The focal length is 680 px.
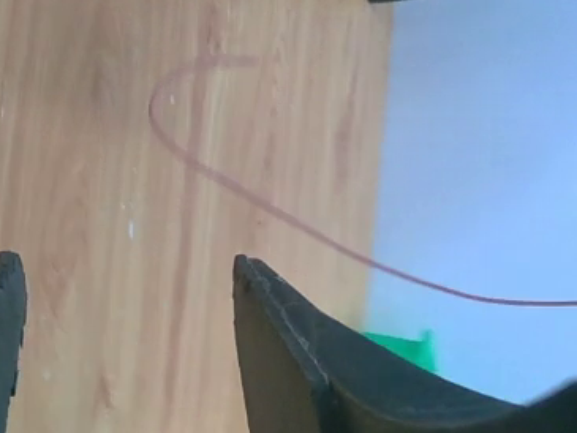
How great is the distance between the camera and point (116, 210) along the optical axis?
294 mm

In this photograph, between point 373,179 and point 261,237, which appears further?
point 373,179

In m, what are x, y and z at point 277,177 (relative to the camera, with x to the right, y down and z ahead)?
(-0.009, -0.027, 0.481)

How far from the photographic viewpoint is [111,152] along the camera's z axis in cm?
28.6

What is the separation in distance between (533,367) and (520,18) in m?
0.350

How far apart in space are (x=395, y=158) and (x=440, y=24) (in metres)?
0.151

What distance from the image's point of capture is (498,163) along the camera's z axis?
74.0cm

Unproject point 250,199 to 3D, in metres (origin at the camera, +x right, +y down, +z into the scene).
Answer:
(-0.026, -0.011, 0.439)

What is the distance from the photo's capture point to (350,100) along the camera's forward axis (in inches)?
25.16

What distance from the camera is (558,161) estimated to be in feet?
2.373

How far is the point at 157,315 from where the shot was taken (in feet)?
1.110

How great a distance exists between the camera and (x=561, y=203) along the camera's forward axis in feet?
2.366

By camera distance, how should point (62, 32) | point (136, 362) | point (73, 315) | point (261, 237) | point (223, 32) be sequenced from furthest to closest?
1. point (261, 237)
2. point (223, 32)
3. point (136, 362)
4. point (73, 315)
5. point (62, 32)

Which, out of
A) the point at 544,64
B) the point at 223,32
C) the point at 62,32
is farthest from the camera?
the point at 544,64

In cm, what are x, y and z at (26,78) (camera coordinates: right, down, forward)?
(-9.4, -5.0, 23.1)

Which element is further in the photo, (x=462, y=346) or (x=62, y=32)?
(x=462, y=346)

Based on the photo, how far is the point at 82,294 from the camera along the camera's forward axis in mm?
277

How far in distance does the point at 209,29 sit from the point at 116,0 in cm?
9.0

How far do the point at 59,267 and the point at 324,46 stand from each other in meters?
0.357

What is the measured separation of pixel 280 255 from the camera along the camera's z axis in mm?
504

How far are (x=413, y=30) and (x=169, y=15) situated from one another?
0.501 m

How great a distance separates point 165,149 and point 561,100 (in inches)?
20.39

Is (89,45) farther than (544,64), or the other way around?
(544,64)
